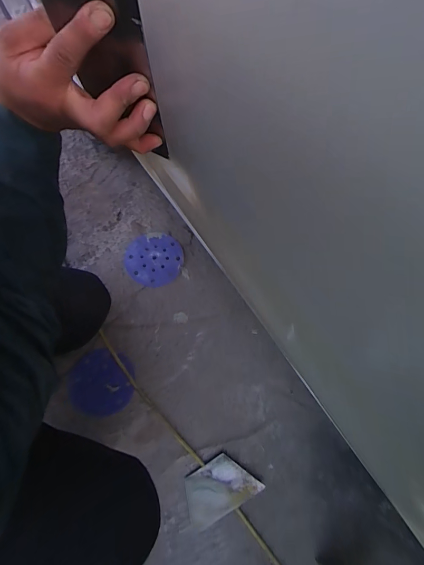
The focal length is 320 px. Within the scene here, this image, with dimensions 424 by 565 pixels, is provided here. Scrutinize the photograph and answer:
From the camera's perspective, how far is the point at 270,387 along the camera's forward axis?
75.5 cm

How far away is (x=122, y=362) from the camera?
0.734 metres

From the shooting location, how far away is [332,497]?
75.1 centimetres

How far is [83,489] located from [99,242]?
1.864 ft

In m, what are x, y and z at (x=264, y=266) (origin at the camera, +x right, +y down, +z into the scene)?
(0.091, -0.028, 0.556)

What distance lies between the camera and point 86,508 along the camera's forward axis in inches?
15.93

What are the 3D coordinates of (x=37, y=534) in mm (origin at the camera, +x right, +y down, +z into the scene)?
(-212, 307, 389)

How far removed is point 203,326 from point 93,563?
48.0 centimetres

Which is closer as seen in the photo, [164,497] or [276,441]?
[164,497]

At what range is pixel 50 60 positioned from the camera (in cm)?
24.3

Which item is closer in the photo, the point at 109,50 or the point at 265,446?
the point at 109,50

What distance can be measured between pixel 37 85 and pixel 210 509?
0.753m

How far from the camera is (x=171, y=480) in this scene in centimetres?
66.9

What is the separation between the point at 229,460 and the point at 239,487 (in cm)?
5.4

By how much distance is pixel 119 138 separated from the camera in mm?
289

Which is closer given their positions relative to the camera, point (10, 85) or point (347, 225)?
point (10, 85)

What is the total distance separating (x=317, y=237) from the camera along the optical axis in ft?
1.857

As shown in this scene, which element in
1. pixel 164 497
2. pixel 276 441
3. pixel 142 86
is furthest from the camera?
pixel 276 441

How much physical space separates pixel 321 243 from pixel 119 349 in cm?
49.7

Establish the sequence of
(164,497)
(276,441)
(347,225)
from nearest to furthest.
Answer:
(347,225)
(164,497)
(276,441)

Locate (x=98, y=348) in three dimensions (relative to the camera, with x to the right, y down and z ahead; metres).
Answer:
(-0.262, 0.151, 0.737)

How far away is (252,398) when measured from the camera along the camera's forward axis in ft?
2.409

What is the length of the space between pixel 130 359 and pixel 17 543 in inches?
15.08
